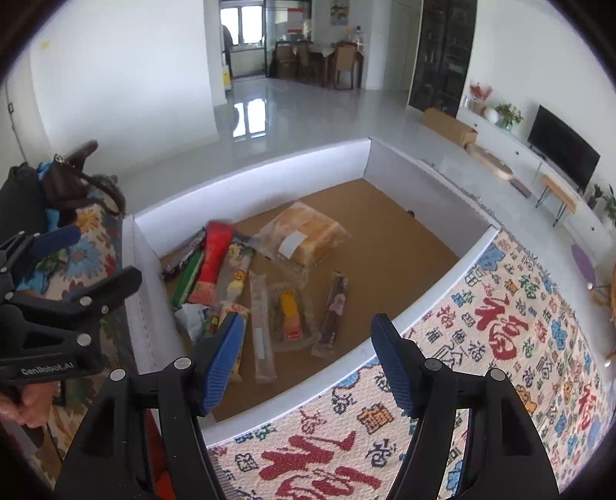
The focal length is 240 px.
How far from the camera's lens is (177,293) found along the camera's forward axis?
0.31 metres

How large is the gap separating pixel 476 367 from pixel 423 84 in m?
3.33

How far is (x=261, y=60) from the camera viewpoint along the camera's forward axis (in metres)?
3.51

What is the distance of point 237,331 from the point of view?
0.343 ft

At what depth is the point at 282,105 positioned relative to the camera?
2466 millimetres

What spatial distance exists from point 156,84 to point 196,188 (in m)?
1.61

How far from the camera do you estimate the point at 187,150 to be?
1.68m

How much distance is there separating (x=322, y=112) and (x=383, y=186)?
233.8 cm

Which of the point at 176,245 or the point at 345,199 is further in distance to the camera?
the point at 345,199

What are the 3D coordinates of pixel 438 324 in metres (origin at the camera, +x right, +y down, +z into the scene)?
(0.188, 0.098, 0.286)

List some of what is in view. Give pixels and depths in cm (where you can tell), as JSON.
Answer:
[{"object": "woven cloth", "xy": [481, 346], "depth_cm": 25.8}, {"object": "green stick", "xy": [189, 277], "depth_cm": 32.2}, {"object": "clear-wrapped bread loaf", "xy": [308, 231]}, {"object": "red packet", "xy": [214, 258], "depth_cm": 33.8}, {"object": "white-walled box", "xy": [250, 185], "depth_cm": 36.9}]

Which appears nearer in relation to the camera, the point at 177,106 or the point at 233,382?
the point at 233,382

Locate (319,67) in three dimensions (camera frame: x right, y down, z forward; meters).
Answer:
(0.242, -2.995, 2.929)

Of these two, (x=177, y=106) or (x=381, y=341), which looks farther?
(x=177, y=106)

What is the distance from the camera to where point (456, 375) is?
0.06 metres

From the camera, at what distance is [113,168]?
1333 millimetres

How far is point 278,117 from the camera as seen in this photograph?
2.17 metres

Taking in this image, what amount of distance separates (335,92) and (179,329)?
12.445 ft
